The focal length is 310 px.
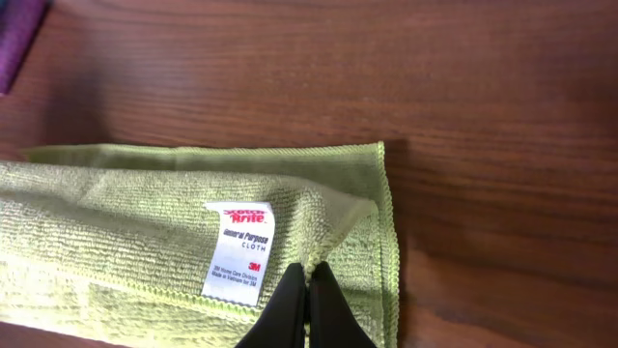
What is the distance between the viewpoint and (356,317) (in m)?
0.146

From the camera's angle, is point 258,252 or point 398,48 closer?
point 258,252

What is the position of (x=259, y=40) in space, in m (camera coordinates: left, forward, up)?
(0.034, 0.226, 0.096)

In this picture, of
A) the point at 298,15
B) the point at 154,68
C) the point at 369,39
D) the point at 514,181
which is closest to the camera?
the point at 514,181

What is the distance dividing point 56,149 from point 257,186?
8.26 inches

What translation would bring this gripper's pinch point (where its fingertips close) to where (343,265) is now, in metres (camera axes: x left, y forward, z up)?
(-0.019, 0.060, -0.011)

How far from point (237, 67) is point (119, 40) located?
145 millimetres

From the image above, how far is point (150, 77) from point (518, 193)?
26.6 cm

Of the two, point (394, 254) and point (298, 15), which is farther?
point (298, 15)

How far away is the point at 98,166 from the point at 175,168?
0.244 feet

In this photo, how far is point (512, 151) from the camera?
0.149 meters

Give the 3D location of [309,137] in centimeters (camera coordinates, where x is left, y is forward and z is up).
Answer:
(-0.2, 18.8, 2.1)

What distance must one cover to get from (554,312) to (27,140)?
0.403 meters

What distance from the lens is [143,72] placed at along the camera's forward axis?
260 mm

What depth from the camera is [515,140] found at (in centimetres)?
15.0

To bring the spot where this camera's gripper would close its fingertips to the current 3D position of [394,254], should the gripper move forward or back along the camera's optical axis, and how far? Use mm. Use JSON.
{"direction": "forward", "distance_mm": 55}

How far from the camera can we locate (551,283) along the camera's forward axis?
12.9cm

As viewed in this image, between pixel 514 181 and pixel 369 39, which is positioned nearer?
pixel 514 181

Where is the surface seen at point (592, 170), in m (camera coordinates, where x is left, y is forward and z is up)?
(-0.126, 0.136, 0.001)

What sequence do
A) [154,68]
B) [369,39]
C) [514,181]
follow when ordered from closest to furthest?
[514,181]
[369,39]
[154,68]

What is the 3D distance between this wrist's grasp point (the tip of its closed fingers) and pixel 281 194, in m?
0.077

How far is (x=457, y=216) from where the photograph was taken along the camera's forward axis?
5.86 inches

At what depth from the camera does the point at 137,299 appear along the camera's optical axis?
174 millimetres

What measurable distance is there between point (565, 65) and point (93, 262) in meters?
0.262

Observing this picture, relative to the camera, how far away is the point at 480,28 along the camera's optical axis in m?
0.172

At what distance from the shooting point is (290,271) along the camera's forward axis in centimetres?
8.6

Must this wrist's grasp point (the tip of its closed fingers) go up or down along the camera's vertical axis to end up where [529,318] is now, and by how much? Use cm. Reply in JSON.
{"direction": "down", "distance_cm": 2.6}
